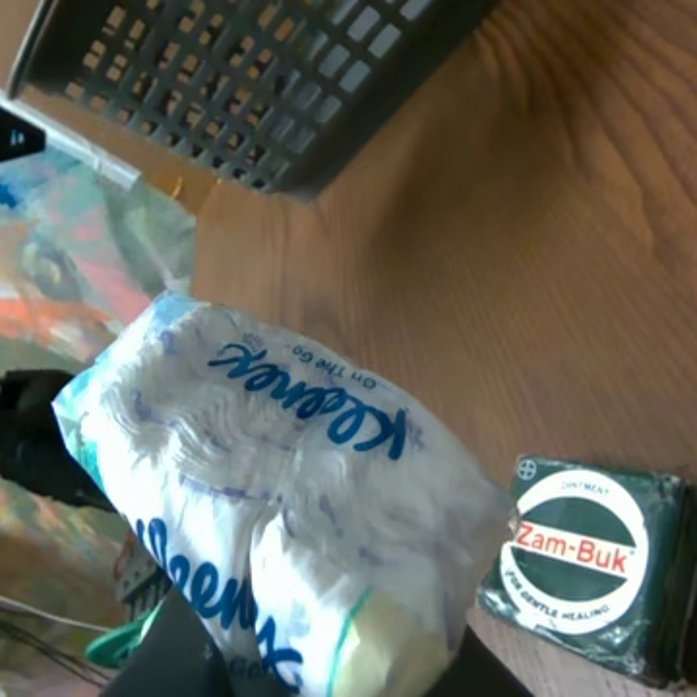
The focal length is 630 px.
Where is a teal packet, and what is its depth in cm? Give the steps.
Position in the image: (593, 577)
Opposite edges: (579, 652), (609, 471)
Size in pixels = sqrt((609 - 579)**2 + (652 - 471)**2) = 183 px
Actual size ~ 5.9 cm
Depth = focal length * actual size / size in pixels = 630 * 5.9 / 183 = 20.3 cm
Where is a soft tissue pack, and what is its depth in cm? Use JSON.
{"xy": [310, 504], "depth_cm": 7.0}
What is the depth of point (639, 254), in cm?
27.2
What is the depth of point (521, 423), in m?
0.29
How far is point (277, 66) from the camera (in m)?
0.50
